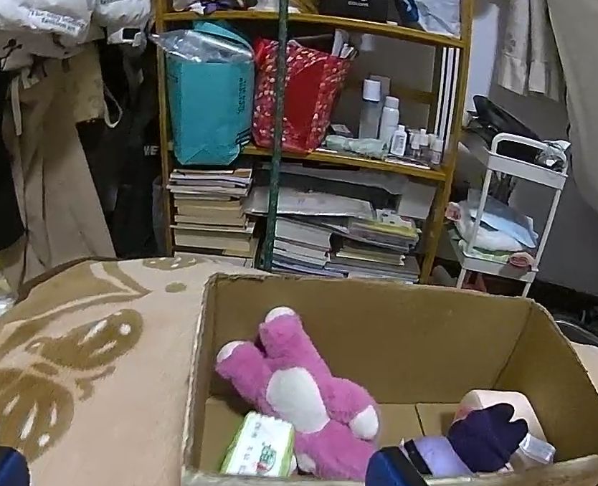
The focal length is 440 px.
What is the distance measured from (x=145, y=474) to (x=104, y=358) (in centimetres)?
13.6

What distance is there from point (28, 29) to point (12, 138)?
338mm

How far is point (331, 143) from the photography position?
105.2 centimetres

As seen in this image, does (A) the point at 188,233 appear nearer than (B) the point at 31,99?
No

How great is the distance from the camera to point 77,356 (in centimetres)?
34.8

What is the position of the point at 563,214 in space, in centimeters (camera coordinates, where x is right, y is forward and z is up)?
(89.0, 128.9, 13.7)

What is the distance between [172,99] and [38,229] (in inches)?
17.67

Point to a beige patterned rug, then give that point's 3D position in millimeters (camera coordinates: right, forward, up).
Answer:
[62,407], at (-184, 292, -126)

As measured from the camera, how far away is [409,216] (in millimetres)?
1142

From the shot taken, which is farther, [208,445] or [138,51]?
[138,51]

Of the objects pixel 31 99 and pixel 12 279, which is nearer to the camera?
pixel 31 99

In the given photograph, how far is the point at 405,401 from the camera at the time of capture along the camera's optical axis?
1.096 ft

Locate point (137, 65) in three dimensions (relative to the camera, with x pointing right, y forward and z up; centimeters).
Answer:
(-39.6, 105.8, 48.9)

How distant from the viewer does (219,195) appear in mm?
1042

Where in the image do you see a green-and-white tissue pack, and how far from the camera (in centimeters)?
[259, 446], 19.0 centimeters

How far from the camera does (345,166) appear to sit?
1061 mm

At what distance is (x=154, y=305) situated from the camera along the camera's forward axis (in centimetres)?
43.0

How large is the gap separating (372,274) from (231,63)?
2.061 ft

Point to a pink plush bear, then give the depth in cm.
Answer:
(298, 396), 25.1 cm

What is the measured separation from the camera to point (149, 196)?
1.083 meters
